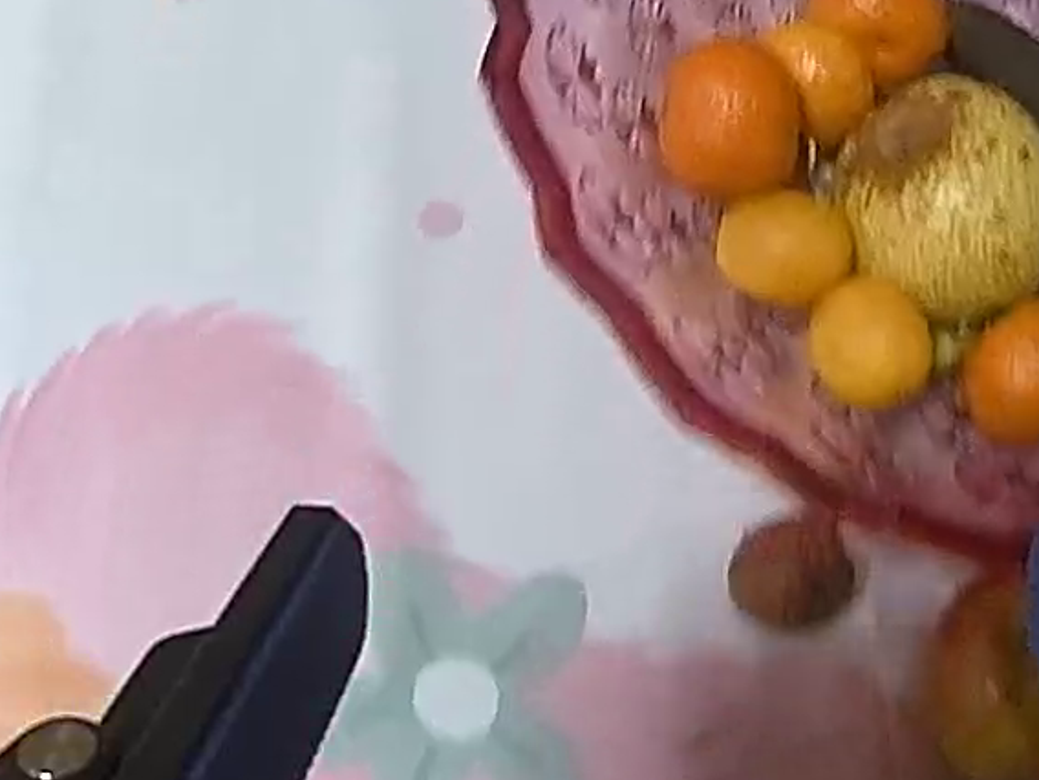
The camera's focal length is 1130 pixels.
> If you kept only the pixel columns with index above width / 2, would the orange-red apple still be visible?
yes
> If a wiper moved leftward across the whole photo, which would it pass later, the orange-red apple or the small brown fruit near x=792, y=570?
the small brown fruit
> Would turning the camera to the right make the small brown fruit near x=792, y=570 drift toward the edge of the frame?
no
> Using top-left origin pixel coordinates, which of the small brown fruit near x=792, y=570 or the yellow round fruit near x=957, y=200 has the minimum vertical coordinate?
the yellow round fruit
> Turn the image upside down: which of the orange-red apple or the yellow round fruit near x=957, y=200 would now appear higher?
the orange-red apple
